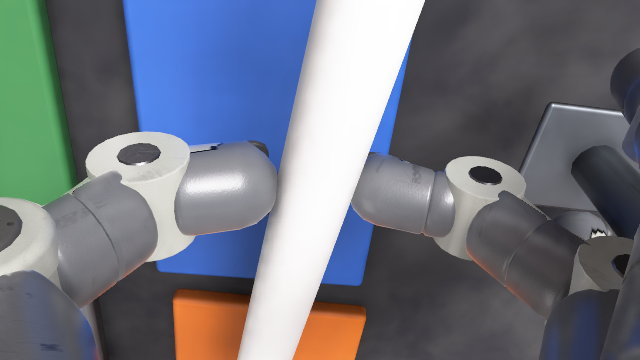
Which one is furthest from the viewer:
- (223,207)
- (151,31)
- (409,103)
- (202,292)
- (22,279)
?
(202,292)

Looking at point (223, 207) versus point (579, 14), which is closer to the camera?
point (223, 207)

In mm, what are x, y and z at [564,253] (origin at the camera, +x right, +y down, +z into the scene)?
(54, 16, 108)

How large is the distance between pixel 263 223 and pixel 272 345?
2.28 inches

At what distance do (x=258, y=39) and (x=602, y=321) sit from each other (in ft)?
0.433

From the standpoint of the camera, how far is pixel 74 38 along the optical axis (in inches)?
7.11

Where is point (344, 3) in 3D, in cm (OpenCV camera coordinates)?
(0.5, -3.4, 9.5)

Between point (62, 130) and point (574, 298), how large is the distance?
18.6 cm

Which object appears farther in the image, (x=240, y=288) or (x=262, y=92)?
(x=240, y=288)

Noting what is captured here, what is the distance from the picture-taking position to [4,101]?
0.604ft

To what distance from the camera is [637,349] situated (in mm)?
54

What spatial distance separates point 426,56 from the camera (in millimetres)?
184

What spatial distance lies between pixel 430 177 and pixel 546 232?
0.104 feet

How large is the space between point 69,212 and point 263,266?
0.064 meters

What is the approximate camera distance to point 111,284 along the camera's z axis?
4.52 inches

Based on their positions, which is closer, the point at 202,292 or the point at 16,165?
the point at 16,165

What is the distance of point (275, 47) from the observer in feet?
0.564

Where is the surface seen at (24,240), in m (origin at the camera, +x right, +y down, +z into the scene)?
(-0.057, 0.012, 0.095)

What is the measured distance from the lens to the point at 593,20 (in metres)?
0.176

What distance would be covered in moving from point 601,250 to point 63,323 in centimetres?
10.8

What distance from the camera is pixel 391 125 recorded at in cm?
18.9

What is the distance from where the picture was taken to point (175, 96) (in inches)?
7.19

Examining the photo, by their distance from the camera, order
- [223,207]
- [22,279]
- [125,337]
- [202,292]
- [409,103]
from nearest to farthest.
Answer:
[22,279], [223,207], [409,103], [202,292], [125,337]
